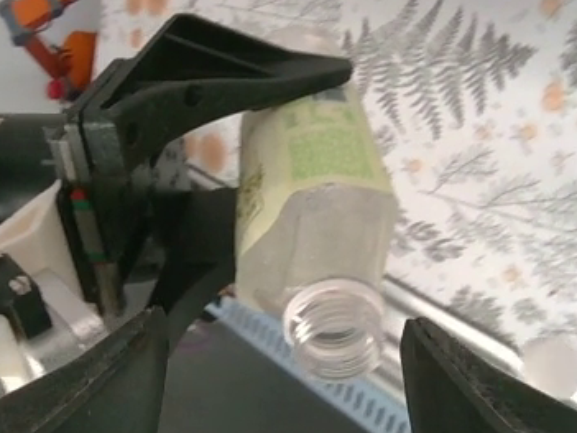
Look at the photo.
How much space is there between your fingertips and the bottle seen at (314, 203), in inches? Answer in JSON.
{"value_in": 2.5}
